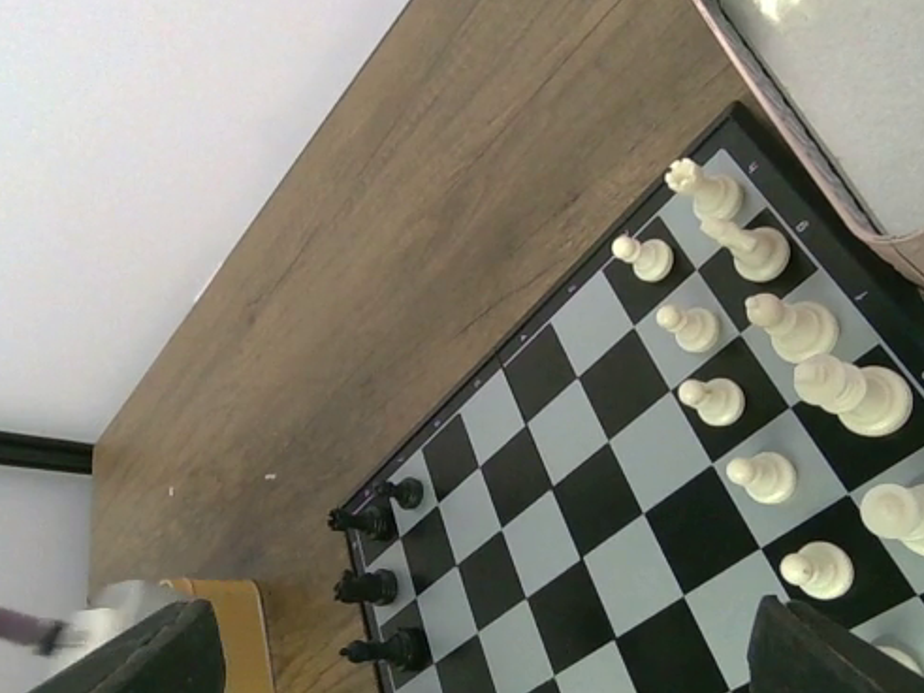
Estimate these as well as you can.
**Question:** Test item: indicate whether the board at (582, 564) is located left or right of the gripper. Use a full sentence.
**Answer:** With respect to the fingers, the board at (582, 564) is located on the right.

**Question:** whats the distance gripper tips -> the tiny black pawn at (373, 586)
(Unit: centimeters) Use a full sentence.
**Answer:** The separation between the fingertips and the tiny black pawn at (373, 586) measures 26.7cm.

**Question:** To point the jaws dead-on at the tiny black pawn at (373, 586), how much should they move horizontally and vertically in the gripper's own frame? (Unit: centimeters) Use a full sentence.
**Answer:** The alignment correction needed for the tiny black pawn at (373, 586) in the end effector's frame is 5.2cm left and 16.4cm down.

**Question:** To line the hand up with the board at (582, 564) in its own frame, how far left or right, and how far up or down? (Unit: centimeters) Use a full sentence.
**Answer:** The sideways and vertical offset from the gripper's axis to the board at (582, 564) is 3.8cm right and 10.6cm down.

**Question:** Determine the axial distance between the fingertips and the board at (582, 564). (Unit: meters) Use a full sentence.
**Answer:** The axial distance from the jaws to the board at (582, 564) is 0.150m.

